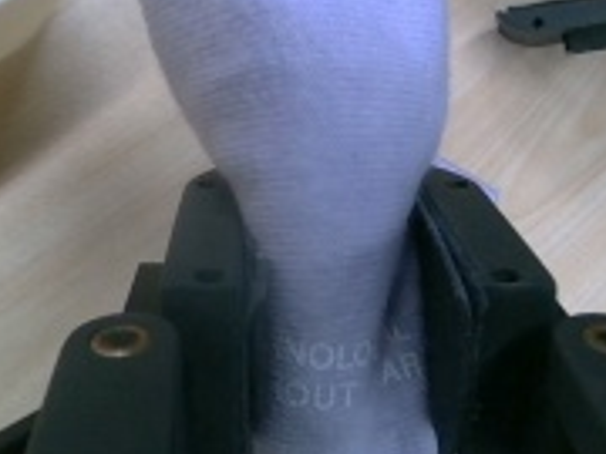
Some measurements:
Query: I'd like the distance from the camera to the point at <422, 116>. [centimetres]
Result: 8.0 cm.
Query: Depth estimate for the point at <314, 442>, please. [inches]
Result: 3.4 in.
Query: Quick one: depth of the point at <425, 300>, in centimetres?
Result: 9.0 cm.
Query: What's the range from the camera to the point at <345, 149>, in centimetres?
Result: 7.6 cm.
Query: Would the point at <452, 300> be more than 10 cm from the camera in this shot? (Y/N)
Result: N.
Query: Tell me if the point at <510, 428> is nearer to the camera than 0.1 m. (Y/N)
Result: Y.
